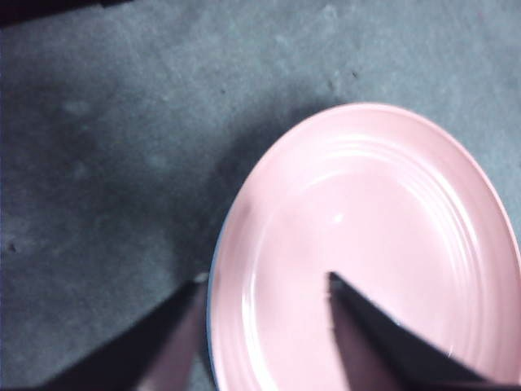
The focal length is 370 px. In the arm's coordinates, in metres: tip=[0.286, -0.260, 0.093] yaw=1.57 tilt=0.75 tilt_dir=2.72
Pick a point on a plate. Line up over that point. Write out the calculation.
Plate: at (266, 278)
Going straight down, the gripper lands at: (230, 293)
Error right in the picture ~ 0.022 m
Error up in the picture ~ 0.009 m
Picture right, in the arm's axes = (cos(yaw), sin(yaw)) = (cos(1.57), sin(1.57)) = (0.001, 1.000)
Picture up, in the arm's axes = (-sin(yaw), cos(yaw)) = (-1.000, 0.001)
Move = error right * picture right + error up * picture up = 0.022 * (0.001, 1.000) + 0.009 * (-1.000, 0.001) = (-0.009, 0.022) m
New position = tip + move = (0.286, -0.260) + (-0.009, 0.022) = (0.277, -0.238) m
Distance to move = sqrt((-0.009)**2 + 0.022**2) = 0.024 m
Lined up already (within 0.02 m)? 0.024 >= 0.02, so no
